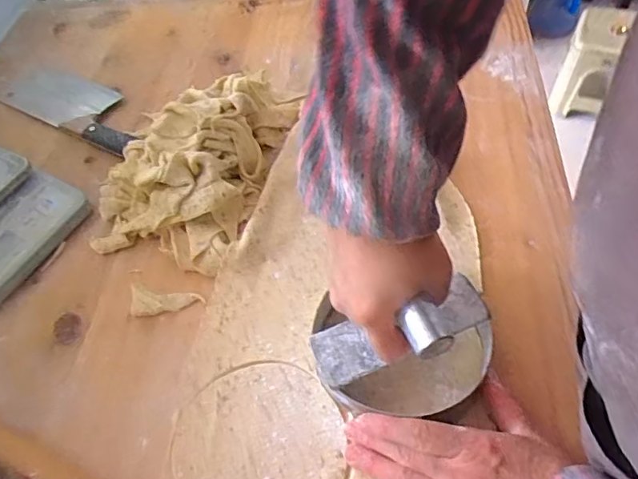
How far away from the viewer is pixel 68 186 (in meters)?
0.57

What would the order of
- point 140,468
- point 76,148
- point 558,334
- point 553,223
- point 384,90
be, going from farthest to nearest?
point 76,148 → point 553,223 → point 558,334 → point 140,468 → point 384,90

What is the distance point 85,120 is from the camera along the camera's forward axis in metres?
0.66

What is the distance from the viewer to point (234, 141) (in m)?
0.56

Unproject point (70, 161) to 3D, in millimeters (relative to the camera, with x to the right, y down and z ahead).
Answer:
(-297, -93, 626)

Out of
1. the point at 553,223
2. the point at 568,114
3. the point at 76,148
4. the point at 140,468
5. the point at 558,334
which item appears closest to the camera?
the point at 140,468

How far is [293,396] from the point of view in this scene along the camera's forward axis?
0.43 m

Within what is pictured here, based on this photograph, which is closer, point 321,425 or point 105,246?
point 321,425

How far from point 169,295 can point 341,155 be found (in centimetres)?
26.9

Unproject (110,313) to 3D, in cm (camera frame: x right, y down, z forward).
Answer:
(-19.6, 7.0, 49.6)

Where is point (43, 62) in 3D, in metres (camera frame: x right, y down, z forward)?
(-0.396, -0.255, 0.752)

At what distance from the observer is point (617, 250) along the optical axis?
0.645 feet

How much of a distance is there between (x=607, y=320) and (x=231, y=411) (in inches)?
12.25

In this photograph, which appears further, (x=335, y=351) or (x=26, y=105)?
(x=26, y=105)

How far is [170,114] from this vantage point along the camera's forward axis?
0.55 meters

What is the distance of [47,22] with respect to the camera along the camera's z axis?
2.649 feet

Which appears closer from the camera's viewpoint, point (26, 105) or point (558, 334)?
point (558, 334)

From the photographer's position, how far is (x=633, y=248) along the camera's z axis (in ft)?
0.61

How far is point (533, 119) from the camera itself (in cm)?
59.7

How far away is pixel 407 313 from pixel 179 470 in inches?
8.58

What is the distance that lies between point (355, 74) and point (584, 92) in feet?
5.06

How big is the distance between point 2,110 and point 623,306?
0.74 metres

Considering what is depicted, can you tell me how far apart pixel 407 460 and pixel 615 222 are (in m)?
0.24
